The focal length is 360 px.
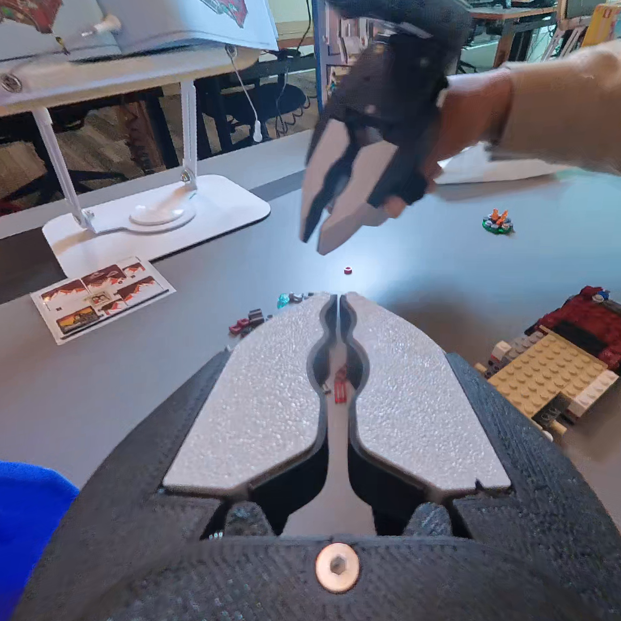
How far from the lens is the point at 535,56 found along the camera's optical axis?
3.759 meters

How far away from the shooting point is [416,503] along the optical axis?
0.063 metres

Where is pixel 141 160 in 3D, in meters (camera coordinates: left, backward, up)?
(0.681, -1.565, 0.610)

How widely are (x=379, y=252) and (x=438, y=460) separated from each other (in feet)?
1.062

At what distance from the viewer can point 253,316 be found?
302 millimetres

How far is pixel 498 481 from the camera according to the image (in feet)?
0.201

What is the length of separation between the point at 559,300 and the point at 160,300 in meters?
0.353

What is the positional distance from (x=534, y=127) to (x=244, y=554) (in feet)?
1.080

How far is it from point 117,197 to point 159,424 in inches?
20.24

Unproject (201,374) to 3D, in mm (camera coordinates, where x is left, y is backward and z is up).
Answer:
(26, -90, -16)

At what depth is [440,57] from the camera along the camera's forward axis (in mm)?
223

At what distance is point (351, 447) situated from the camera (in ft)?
0.232

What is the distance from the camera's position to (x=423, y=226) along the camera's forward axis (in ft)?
1.337

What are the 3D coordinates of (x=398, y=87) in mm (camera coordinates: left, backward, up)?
(-60, -238, 146)

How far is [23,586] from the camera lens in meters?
0.175

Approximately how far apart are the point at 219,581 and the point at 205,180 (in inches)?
21.37

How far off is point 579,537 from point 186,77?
0.439 meters

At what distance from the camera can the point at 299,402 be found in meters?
0.081
